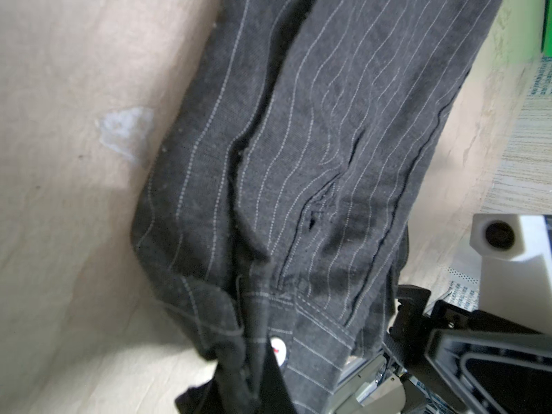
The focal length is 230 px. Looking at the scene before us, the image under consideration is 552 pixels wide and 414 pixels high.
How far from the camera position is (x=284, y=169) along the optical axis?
97 mm

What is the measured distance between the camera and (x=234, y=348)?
7.4 cm

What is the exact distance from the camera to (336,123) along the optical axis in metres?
0.12

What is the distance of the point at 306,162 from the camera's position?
10.5cm

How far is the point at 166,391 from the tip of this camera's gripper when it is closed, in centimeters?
5.0

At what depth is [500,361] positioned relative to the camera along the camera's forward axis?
13.8 centimetres

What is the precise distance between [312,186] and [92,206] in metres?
0.09

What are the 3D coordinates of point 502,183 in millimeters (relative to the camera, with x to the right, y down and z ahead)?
(513, -53, 602)

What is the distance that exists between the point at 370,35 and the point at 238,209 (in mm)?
102

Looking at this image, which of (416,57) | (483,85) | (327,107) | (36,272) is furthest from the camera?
(483,85)

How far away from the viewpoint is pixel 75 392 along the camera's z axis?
75 millimetres

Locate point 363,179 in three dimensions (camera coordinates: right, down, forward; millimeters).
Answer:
(54, -16, 154)

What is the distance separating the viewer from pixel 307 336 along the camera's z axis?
4.65 inches

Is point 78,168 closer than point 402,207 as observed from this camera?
Yes

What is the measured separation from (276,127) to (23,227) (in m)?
0.08

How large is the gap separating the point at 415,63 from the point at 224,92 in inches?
5.44

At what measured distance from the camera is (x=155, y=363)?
0.311 ft

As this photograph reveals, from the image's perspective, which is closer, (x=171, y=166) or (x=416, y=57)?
(x=171, y=166)

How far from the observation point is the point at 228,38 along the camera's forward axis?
72 millimetres

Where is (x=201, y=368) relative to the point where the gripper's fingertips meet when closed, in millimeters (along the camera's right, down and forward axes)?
(-25, 28, 20)

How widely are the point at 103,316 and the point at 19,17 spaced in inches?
3.24

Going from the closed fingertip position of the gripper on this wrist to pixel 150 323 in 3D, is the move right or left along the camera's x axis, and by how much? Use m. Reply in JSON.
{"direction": "left", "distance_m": 0.037}

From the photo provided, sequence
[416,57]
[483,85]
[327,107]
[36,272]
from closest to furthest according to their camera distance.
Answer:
[36,272], [327,107], [416,57], [483,85]

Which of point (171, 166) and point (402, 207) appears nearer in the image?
point (171, 166)

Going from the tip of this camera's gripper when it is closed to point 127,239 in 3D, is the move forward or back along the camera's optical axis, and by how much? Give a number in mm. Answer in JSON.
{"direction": "back", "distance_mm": 21}

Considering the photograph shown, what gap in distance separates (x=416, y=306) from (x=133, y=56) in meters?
0.26

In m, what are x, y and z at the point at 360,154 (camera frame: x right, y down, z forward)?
(0.048, -0.029, 0.141)
